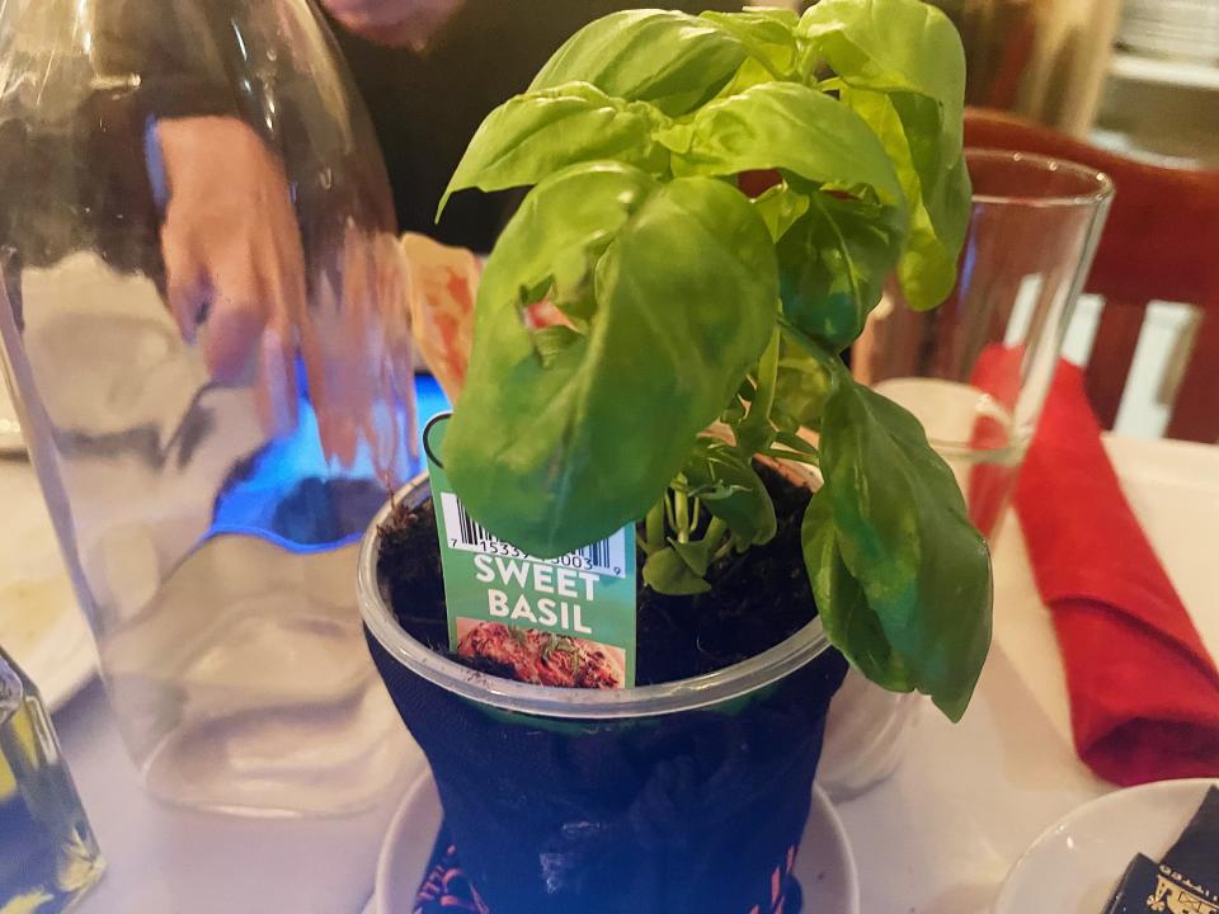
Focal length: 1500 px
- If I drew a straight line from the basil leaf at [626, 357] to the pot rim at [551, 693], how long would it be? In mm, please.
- Going straight from the basil leaf at [626, 357] to the pot rim at [551, 693] covers 90 millimeters.
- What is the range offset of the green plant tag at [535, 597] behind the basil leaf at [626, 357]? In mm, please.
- From the camera, the green plant tag at [535, 597] is more distant than the basil leaf at [626, 357] by 69 millimeters.
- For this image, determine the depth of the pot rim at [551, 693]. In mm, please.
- Relative to the camera, the pot rim at [551, 693] sits at a depth of 317 millimeters.
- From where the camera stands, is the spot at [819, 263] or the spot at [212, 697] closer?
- Between the spot at [819, 263] and the spot at [212, 697], the one closer to the camera is the spot at [819, 263].
